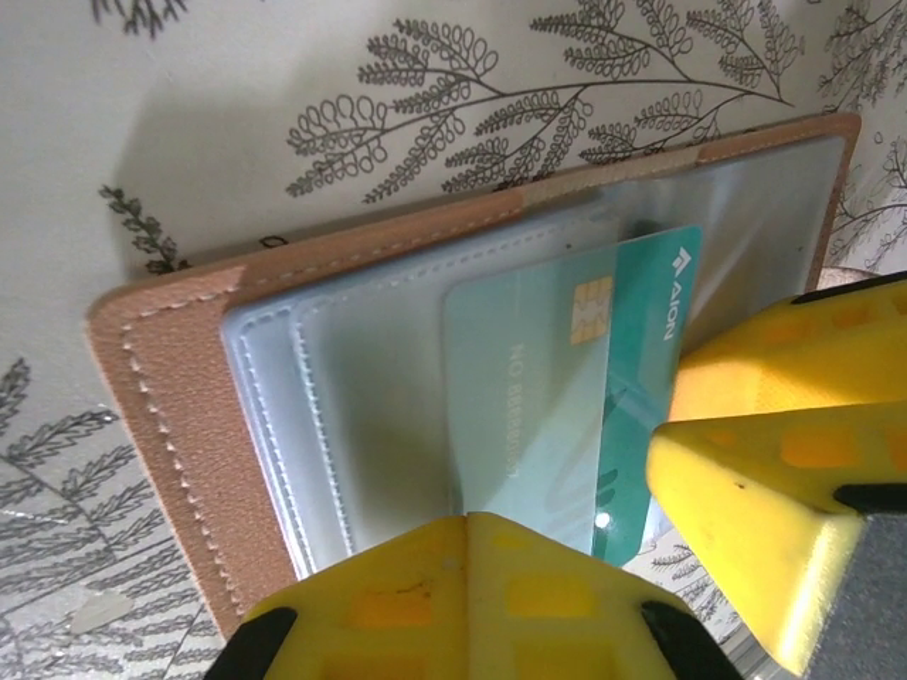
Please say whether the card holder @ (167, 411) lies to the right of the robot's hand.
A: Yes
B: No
B: No
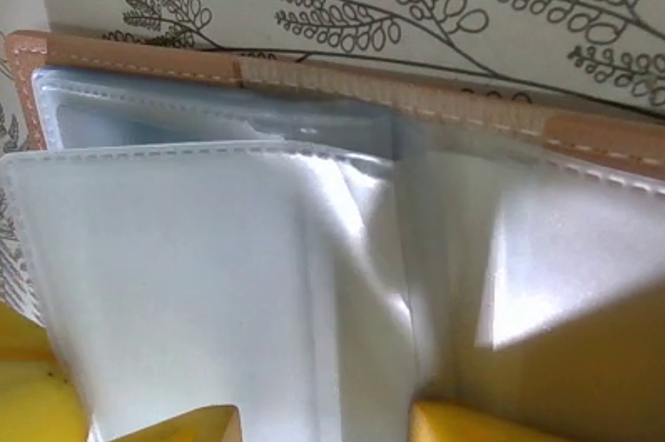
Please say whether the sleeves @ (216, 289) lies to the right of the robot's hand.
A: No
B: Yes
A: No
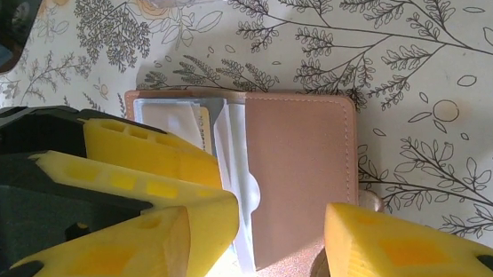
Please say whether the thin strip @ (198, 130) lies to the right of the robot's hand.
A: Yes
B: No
B: No
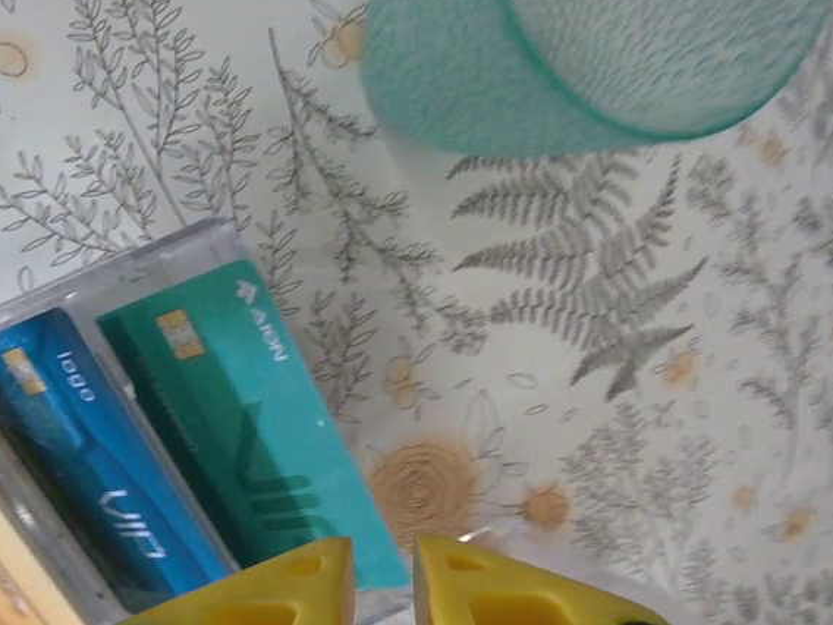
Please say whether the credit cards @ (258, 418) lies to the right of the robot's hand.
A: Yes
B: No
B: No
